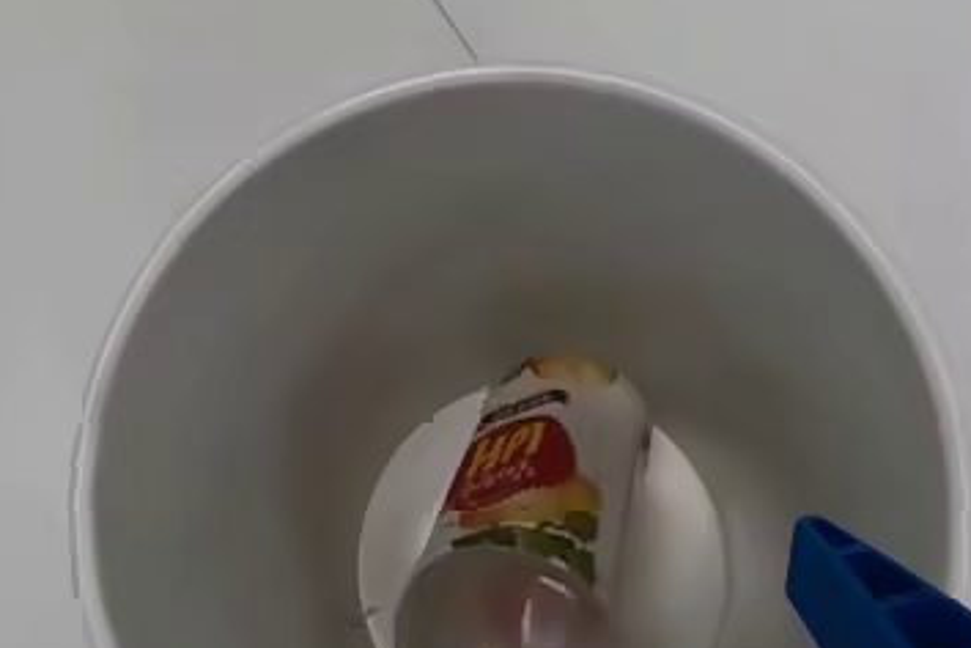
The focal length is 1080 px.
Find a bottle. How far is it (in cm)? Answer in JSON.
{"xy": [506, 621], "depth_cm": 29.5}
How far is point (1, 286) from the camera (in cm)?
55.2
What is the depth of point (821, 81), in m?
0.506
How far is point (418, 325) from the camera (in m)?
0.404
